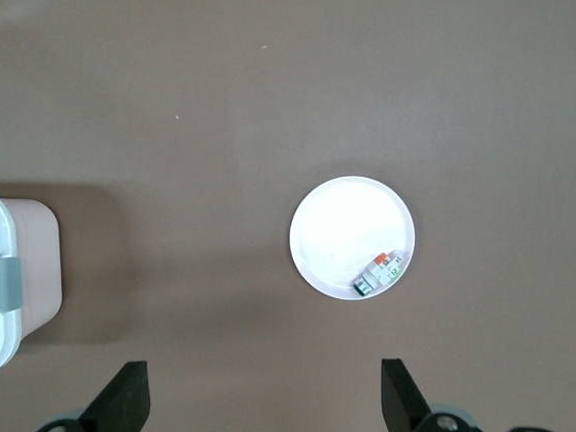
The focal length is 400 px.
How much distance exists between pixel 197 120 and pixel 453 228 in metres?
0.421

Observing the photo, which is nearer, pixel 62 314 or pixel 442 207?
pixel 442 207

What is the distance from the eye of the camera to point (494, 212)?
23.19 inches

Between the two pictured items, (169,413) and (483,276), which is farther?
(169,413)

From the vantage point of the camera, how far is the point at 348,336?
0.612m

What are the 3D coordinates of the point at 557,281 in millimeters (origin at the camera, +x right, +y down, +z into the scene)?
(410, 100, 591)

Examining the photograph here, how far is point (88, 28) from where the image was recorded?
59.7 cm

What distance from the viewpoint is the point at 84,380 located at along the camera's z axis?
0.638m

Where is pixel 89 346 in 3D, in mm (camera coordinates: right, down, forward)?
(-321, 211, 633)

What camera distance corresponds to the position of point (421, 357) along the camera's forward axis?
0.609 metres

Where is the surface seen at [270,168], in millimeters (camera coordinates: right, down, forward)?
(-27, -72, 600)

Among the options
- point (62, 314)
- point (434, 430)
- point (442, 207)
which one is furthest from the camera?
point (62, 314)

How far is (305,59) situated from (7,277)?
48.6 cm

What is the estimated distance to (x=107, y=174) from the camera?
0.612 metres

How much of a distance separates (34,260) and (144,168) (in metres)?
0.198

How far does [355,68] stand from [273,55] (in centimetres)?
12.4

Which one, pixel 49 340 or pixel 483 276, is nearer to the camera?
pixel 483 276

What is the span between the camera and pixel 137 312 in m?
0.625

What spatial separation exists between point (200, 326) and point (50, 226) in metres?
0.271

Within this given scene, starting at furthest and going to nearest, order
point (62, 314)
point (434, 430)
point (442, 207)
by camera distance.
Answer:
point (62, 314) → point (442, 207) → point (434, 430)

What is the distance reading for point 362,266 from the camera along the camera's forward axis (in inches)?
23.70

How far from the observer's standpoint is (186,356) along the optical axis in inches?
24.66

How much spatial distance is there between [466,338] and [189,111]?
0.549 m
